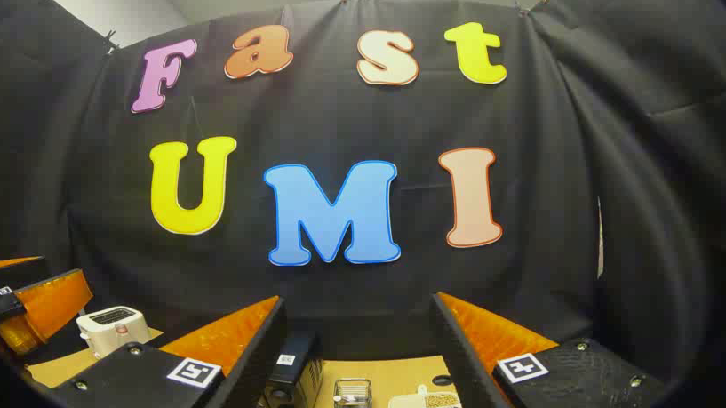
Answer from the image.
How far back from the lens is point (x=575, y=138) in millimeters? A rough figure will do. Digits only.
690
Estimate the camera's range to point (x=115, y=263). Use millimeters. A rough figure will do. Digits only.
661
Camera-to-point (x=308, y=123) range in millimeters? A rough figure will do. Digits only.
735
